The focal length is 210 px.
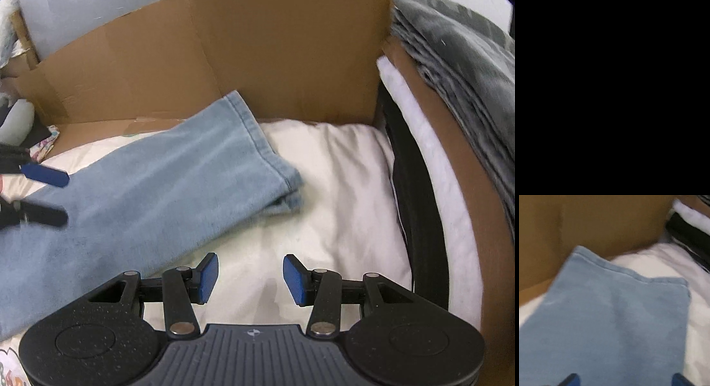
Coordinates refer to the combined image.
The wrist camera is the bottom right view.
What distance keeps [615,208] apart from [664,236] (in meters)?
0.157

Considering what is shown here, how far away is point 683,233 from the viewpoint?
0.384m

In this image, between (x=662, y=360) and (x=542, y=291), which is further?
(x=542, y=291)

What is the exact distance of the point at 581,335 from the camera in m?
0.237

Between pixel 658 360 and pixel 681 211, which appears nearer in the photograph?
pixel 658 360

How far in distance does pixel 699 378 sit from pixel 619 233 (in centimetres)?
26.4

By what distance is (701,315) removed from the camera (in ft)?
0.978

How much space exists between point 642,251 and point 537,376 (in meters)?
0.289

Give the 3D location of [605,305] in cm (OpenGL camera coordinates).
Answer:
(-1.2, -2.0, -27.4)

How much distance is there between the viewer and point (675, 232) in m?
0.399

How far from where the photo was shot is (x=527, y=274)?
31.8 centimetres

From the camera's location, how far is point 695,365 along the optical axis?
0.224 meters

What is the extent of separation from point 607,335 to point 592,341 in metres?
0.020

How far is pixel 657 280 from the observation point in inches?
12.43

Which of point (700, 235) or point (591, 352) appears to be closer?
point (591, 352)

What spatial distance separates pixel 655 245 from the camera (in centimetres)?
41.6

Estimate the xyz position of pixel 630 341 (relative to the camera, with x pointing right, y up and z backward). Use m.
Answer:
(0.019, -0.060, -0.238)
